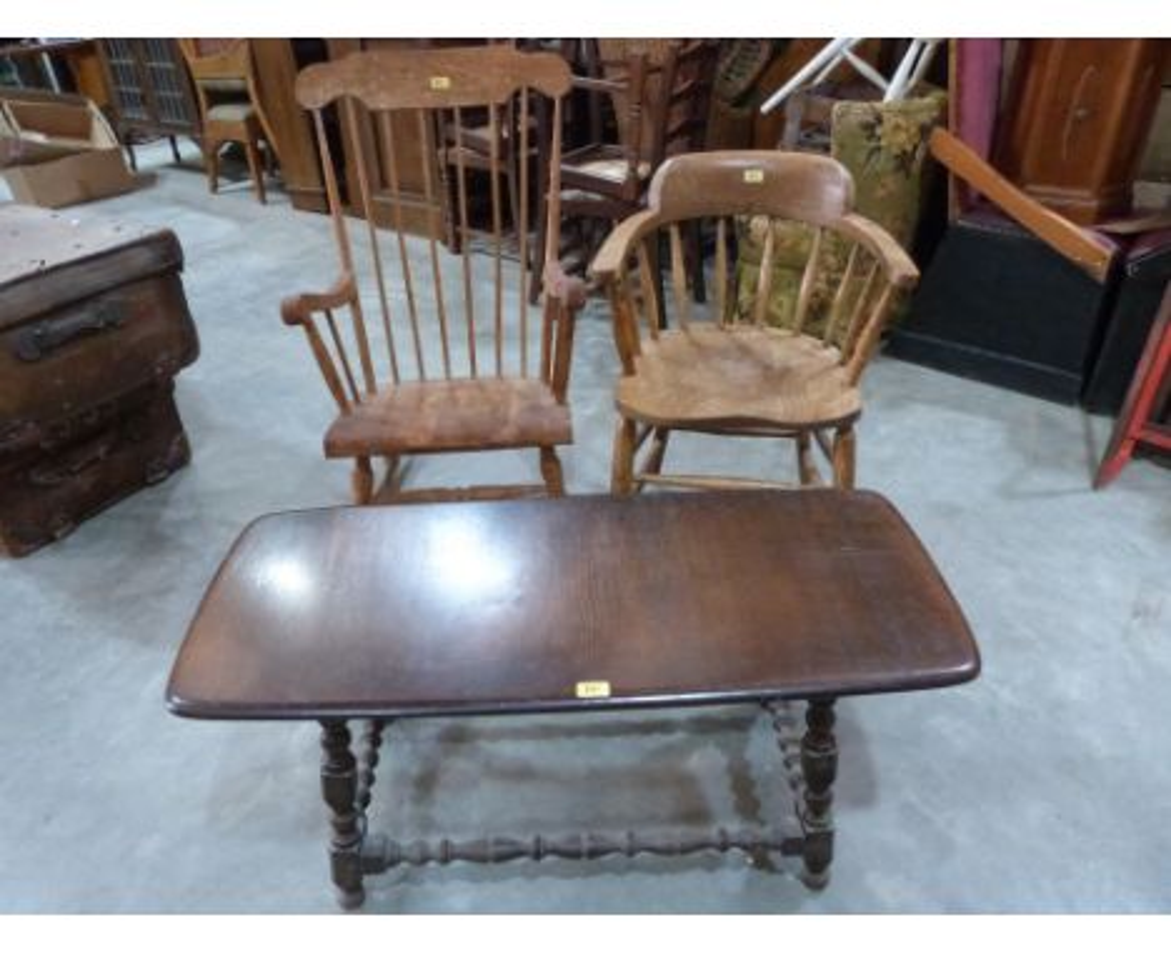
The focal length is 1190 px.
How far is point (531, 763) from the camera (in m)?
1.841
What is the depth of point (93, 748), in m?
1.873
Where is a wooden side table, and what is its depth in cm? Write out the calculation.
Pixel: (566, 633)
Opposite edges: (176, 663), (957, 611)
Span in the image = √((957 - 176)² + (663 - 611)²) = 783 px
Physical span ≈ 98.4 cm
Depth = focal length × physical span / span in the image = 1190 × 98.4 / 783 = 149.5 cm
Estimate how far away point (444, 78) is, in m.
2.019
